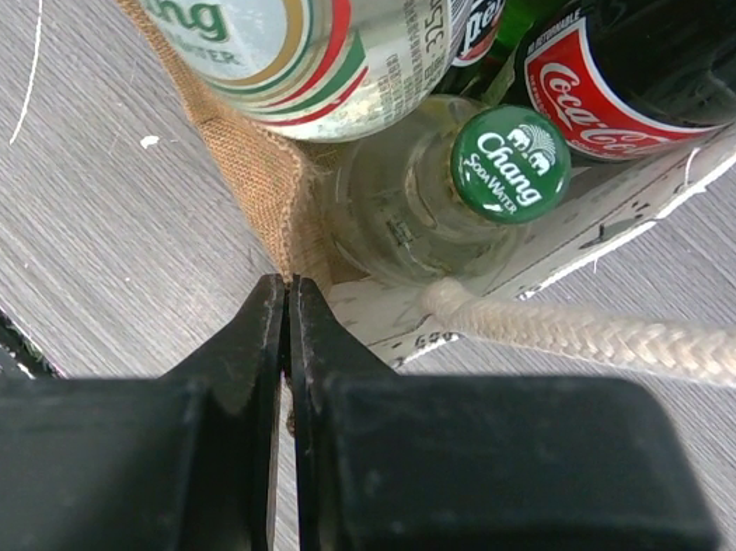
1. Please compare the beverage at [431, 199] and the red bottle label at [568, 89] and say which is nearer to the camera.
the beverage
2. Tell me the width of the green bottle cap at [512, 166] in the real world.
2.6 centimeters
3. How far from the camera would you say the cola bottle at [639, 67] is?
14.5 centimeters
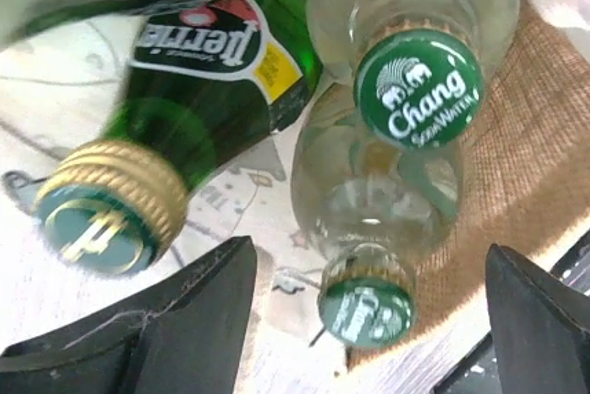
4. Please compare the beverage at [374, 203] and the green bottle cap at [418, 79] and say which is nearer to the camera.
the green bottle cap
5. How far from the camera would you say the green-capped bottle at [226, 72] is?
14.7 centimeters
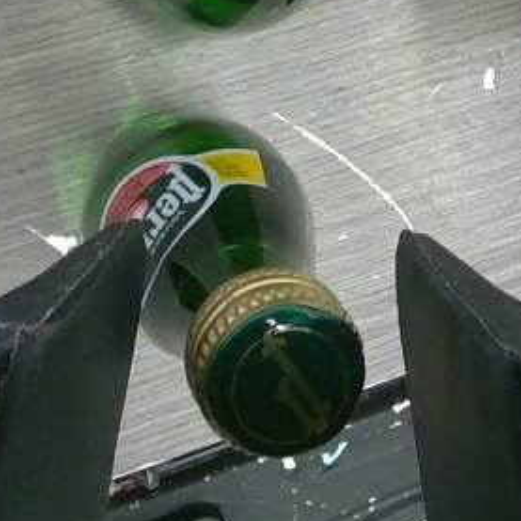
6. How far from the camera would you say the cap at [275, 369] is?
10.9 centimeters
